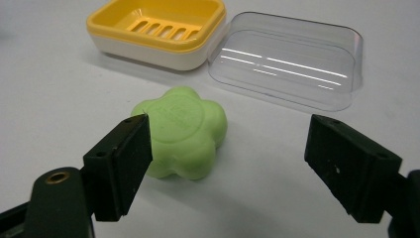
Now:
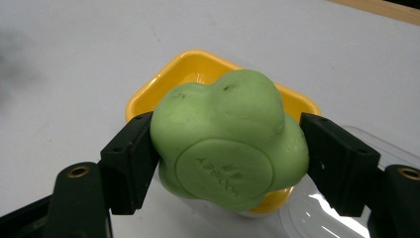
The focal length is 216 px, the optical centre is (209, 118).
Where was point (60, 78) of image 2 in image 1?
[28, 34]
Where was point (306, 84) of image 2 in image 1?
hidden
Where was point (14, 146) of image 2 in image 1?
out of view
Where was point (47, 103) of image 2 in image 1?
[18, 49]
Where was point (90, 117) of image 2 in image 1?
[58, 51]
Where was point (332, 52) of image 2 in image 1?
out of view
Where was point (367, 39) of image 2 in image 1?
out of view
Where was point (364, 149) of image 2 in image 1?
on the gripper
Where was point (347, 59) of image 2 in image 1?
out of view
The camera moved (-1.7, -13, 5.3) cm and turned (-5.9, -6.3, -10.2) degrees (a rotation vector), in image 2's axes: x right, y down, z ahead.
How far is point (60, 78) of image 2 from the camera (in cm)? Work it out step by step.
Match in image 1: (28, 34)
Lens distortion: small
Corrected for the turn = (28, 34) rotated by (5.9, 6.3, 10.2) degrees = (76, -13)
Parallax in y = -13 - 78 = -91 px
Pixels from centre = -13 - 118 = -131 px
Depth = (focal length × move down - pixels from centre × move ahead) / parallax = (216 × (-13) - (-131) × 5.3) / (-91) = (-2808 - (-694.3)) / (-91) = -2113.7 / (-91) = 23.2 cm
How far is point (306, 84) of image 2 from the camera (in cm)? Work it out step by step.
Match in image 1: hidden, so can't triangulate
Estimated depth ≈ 21.1 cm
